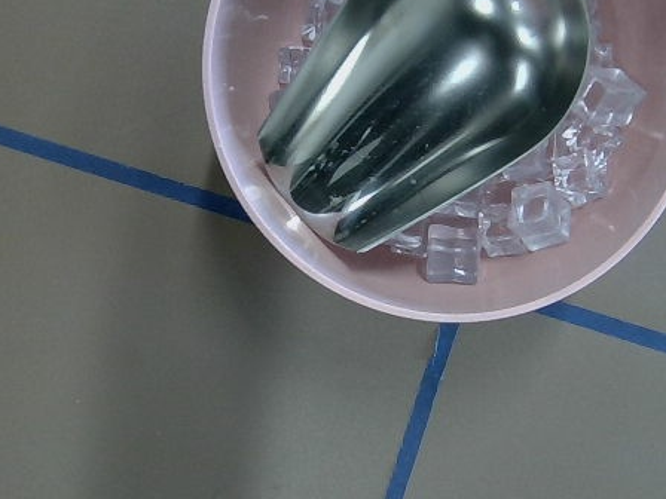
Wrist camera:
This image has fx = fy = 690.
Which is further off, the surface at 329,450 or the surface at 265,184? the surface at 329,450
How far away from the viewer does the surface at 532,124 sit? 27.6 centimeters
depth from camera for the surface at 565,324 36.7 centimeters
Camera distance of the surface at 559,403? 36.8 centimeters
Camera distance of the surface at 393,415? 37.1 centimeters
